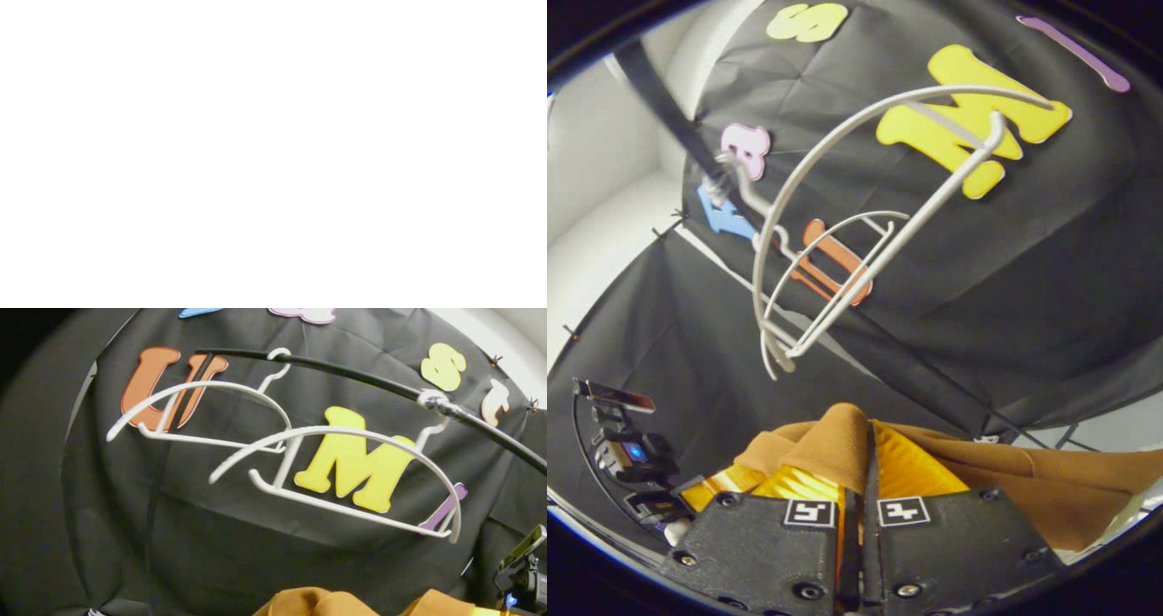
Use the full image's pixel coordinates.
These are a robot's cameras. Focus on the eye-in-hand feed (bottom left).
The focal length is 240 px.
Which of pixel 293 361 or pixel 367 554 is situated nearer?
pixel 293 361

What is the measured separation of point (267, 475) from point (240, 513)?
0.484 ft

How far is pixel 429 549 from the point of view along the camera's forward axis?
68.0 cm

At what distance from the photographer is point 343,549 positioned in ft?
2.342

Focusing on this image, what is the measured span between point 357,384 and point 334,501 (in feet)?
1.334

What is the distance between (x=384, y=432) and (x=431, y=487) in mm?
301

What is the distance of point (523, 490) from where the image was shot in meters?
0.563

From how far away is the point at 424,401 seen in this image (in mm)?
221

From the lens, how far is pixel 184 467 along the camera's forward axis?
2.087 ft

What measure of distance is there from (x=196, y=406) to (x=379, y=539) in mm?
761

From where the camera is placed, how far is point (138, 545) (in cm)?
70.6

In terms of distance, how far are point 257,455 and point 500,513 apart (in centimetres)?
96.5

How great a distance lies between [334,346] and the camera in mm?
611

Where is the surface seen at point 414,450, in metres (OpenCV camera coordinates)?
(0.153, -0.020, 0.225)

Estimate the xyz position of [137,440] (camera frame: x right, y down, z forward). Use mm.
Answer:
(-416, -94, 624)

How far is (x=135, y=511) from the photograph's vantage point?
2.188 ft

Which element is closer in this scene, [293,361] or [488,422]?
[293,361]

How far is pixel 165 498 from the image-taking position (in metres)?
0.648

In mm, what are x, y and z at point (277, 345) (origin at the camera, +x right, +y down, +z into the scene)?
(-12, -387, 609)

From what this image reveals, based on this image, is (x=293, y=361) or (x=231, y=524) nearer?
(x=293, y=361)

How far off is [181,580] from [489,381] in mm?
1512
